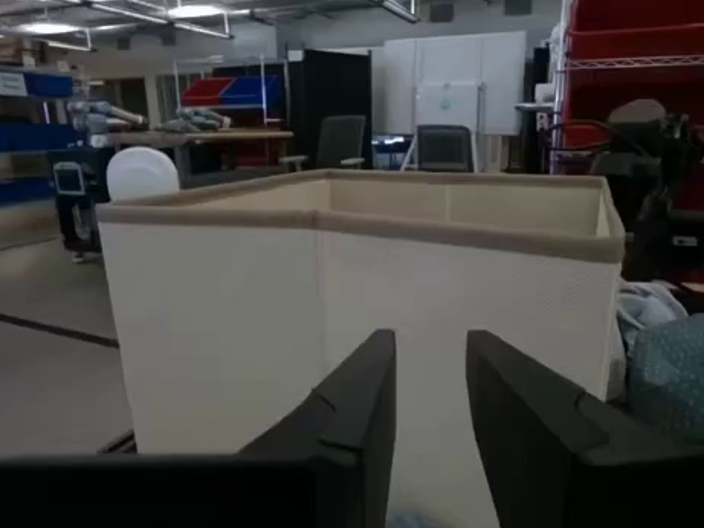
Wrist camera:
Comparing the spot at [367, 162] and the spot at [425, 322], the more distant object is the spot at [367, 162].
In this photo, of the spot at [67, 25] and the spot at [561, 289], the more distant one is the spot at [67, 25].
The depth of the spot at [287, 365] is 0.27 meters.
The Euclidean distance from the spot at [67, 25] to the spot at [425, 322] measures 7.22 meters.
